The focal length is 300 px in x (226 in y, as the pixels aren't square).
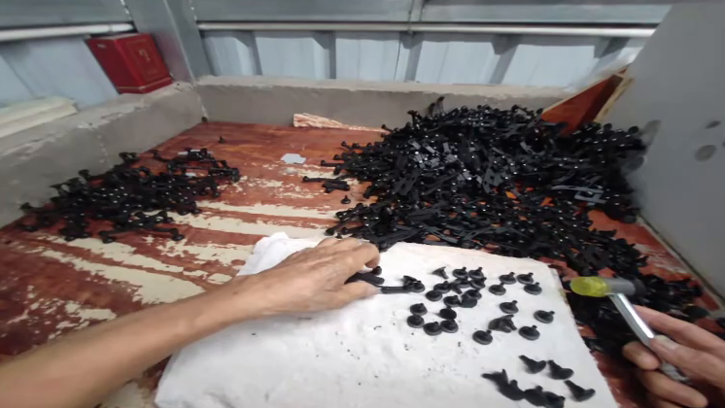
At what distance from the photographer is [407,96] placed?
2.465 ft

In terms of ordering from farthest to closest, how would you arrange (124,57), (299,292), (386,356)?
(124,57) > (386,356) > (299,292)

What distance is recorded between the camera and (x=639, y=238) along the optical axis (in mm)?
454

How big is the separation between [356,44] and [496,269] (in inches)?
30.62

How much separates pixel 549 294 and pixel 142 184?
59.1 cm

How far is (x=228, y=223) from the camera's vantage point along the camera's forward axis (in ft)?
1.43

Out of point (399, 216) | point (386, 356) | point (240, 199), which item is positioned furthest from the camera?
point (240, 199)

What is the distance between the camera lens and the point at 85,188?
1.411 ft

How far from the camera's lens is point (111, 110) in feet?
1.93

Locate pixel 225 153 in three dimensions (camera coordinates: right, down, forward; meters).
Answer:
(-0.298, -0.141, 0.651)

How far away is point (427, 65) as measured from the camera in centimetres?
82.4

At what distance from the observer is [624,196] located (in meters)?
0.52

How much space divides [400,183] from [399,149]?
0.14 meters

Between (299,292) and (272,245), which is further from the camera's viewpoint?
(272,245)

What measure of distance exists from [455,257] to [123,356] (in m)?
0.33

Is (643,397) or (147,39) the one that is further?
(147,39)

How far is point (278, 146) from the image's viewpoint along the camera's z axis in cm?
69.3

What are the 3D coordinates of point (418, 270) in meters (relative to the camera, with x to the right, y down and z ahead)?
(0.062, 0.100, 0.336)

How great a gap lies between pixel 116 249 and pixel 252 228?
0.596ft

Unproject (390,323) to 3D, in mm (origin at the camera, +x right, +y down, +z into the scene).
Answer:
(26, 152, 275)

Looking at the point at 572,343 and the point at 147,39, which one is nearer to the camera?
the point at 572,343

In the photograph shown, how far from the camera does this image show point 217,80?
0.81 metres

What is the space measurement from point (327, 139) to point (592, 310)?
0.62 m
